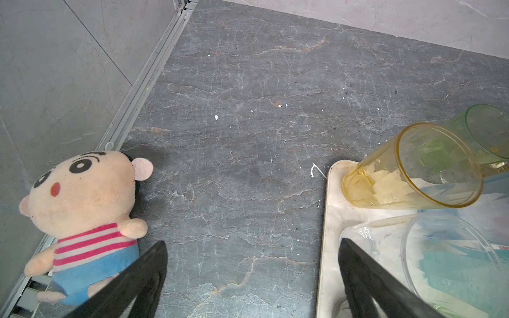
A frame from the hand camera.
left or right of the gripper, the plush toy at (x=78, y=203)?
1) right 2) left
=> 2) left
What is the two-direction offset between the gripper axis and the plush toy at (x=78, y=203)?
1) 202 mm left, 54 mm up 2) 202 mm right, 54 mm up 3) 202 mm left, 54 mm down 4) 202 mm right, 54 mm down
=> 3) 202 mm left, 54 mm down
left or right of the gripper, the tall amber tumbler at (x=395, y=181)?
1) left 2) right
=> 2) right
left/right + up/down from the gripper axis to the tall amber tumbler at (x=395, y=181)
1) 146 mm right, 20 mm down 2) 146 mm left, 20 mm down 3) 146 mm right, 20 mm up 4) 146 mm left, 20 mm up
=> 1) 146 mm right, 20 mm down
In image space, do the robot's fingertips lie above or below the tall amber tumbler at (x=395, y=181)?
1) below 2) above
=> 1) below
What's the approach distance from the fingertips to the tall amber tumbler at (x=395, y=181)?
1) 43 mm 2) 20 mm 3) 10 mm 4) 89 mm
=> 4) 89 mm
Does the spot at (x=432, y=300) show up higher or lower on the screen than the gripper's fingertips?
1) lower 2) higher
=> 1) lower
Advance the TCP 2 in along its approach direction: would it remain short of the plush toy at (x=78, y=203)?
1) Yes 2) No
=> 1) Yes
